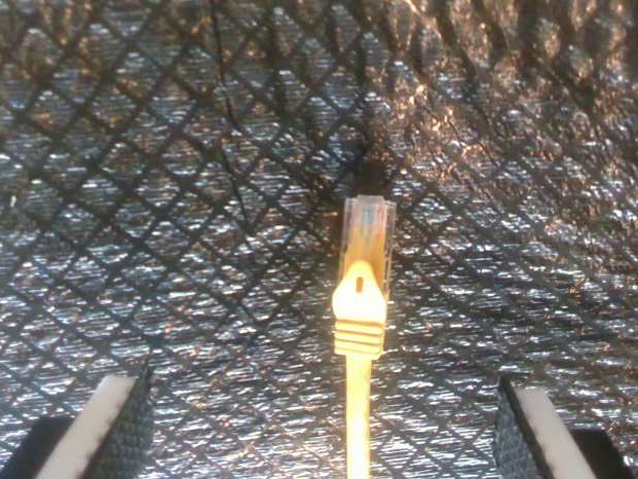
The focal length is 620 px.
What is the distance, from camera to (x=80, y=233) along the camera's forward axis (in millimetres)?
144

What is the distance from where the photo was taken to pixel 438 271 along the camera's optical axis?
153 mm

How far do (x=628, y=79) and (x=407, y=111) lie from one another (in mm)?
50

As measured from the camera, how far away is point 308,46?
13.4cm

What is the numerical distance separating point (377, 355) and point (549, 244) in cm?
5.0

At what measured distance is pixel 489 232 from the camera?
0.150 meters

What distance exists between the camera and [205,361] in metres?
0.156

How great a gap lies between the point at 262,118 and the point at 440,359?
7.5 centimetres

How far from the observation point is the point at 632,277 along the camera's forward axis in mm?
155

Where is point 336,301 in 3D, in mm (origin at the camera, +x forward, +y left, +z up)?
(143, -4, -14)

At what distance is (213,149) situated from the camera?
0.460 ft

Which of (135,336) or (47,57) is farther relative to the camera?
(135,336)

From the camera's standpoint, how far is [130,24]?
0.131 metres

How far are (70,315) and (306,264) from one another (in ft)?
0.186

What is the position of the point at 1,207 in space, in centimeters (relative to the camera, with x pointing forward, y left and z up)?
(14.0, 7.0, 0.7)

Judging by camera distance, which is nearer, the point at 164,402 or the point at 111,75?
the point at 111,75

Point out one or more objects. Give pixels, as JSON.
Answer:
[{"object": "cable", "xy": [361, 300]}]
